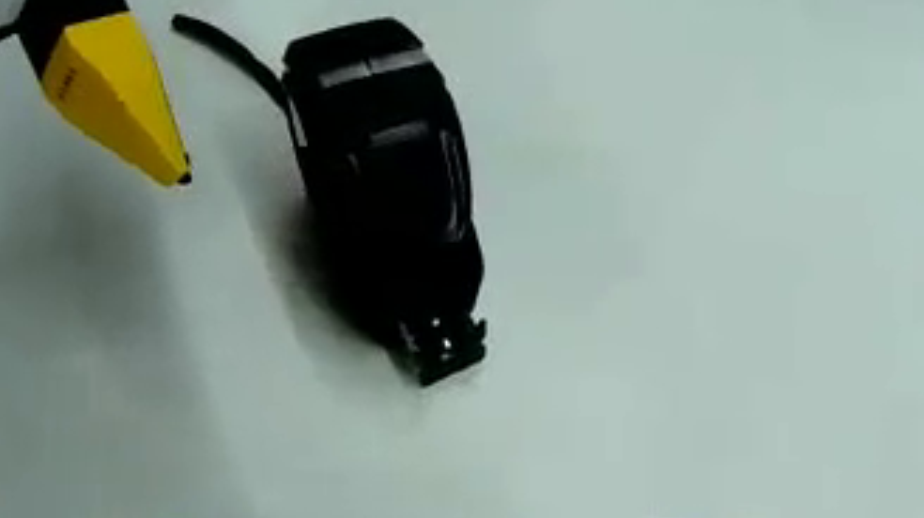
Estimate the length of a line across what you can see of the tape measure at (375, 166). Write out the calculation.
Physical size ≈ 11.5 cm
Edges: (300, 39), (483, 349)
Apparent size = √((483 - 300)² + (349 - 39)²) = 360 px
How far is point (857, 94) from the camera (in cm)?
30.6
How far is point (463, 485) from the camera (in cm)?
17.3
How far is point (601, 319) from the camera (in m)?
0.208
